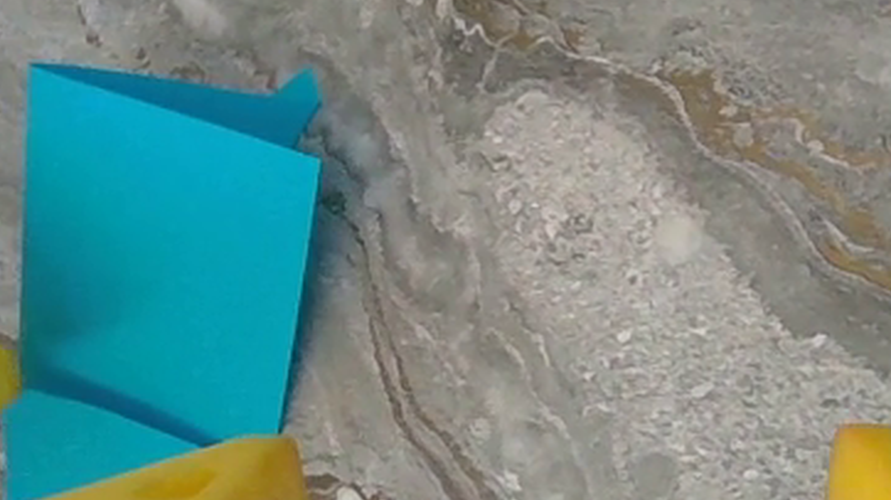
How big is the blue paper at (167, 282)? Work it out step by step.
True size ≈ 10.8 cm
Edges: (163, 431), (174, 81)
Size in the image = √((174 − 163)² + (431 − 81)²) = 350 px
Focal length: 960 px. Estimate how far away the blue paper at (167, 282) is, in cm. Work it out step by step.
Depth = focal length × true size ÷ size in the image = 960 × 10.8 ÷ 350 = 29.6 cm
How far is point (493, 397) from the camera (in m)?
0.25
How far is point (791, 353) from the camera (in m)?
0.21
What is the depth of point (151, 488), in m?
0.08
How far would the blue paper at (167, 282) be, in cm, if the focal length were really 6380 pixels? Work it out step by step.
Depth = focal length × true size ÷ size in the image = 6380 × 10.8 ÷ 350 = 196.9 cm
